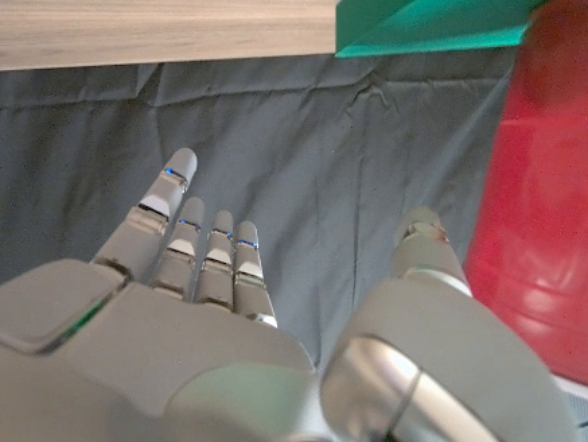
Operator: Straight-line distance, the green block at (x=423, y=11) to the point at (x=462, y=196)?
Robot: ~27.9 inches
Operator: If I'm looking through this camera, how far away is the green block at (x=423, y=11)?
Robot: ~4.5 inches
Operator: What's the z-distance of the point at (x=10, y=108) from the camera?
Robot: ~16.0 inches
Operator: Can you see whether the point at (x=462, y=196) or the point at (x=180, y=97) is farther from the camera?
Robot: The point at (x=462, y=196)
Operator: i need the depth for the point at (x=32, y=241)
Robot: ~17.9 inches
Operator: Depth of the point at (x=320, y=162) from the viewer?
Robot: ~23.8 inches
